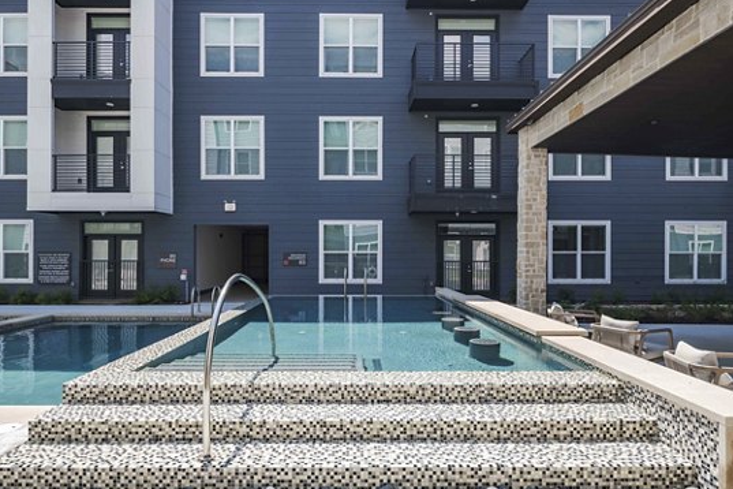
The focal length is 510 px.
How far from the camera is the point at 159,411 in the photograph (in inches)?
168

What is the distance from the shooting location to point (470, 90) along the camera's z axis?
1433cm

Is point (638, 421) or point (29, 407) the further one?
point (29, 407)

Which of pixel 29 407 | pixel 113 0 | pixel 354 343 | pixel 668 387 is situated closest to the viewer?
pixel 668 387

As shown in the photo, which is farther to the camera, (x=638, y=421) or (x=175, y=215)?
(x=175, y=215)

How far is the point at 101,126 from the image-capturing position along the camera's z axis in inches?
601

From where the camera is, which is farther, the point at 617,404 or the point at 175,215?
the point at 175,215

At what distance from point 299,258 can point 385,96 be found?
5546 millimetres

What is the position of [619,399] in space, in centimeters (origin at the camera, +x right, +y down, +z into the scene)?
(226, 139, 458)

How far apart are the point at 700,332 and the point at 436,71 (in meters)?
9.61

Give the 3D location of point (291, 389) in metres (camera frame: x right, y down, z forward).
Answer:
(-0.68, 1.31, 4.60)

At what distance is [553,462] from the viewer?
371cm

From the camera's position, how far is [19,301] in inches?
575

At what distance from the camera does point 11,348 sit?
908 centimetres

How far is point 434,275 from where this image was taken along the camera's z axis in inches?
608

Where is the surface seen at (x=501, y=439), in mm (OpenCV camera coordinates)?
(1090, 1571, 4127)

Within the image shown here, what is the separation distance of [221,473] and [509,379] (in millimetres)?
2673

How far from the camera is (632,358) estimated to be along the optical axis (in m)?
5.07

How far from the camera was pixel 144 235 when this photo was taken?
50.4 ft

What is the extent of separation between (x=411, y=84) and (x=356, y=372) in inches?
464

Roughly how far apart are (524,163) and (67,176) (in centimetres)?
1252

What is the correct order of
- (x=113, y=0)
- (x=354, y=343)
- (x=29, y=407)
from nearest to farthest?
(x=29, y=407), (x=354, y=343), (x=113, y=0)

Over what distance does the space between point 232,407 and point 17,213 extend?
14.5 meters
